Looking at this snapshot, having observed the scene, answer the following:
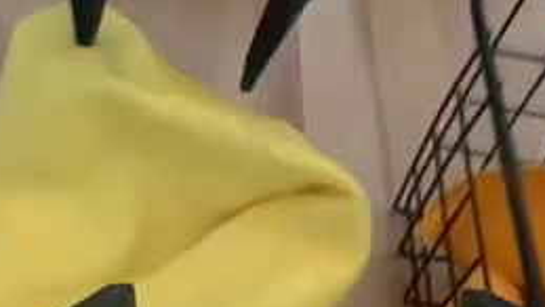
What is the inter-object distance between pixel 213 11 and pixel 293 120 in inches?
3.32

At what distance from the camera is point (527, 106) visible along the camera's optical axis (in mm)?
414

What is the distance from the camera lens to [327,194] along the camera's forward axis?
261 millimetres

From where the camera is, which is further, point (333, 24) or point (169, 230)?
point (333, 24)

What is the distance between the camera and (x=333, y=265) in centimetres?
25.4

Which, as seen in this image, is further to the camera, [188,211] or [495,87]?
[188,211]

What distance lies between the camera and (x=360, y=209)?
0.846ft

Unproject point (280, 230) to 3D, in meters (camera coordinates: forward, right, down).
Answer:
(0.264, 0.003, 0.030)

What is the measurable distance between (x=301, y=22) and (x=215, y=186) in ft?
0.552

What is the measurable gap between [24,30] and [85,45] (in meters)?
0.030

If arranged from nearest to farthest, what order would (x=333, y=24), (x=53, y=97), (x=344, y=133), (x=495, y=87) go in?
(x=495, y=87) → (x=53, y=97) → (x=344, y=133) → (x=333, y=24)

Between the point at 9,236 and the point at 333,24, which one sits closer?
the point at 9,236

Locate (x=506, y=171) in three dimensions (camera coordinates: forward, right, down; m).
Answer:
(0.208, 0.070, 0.006)

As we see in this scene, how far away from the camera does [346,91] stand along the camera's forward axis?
0.384 metres

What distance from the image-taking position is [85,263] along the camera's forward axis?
10.51 inches

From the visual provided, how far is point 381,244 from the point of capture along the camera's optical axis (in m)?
0.330

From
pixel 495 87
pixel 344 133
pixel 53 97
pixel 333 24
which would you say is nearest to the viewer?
pixel 495 87

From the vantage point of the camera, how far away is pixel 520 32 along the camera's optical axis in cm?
45.1

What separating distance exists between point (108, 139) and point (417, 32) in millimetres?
232

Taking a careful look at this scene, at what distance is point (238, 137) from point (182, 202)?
0.131 feet

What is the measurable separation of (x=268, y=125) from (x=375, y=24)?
0.174 metres

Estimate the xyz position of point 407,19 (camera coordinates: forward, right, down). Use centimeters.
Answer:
(43.1, 8.2, -8.2)

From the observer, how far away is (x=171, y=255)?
0.278 m
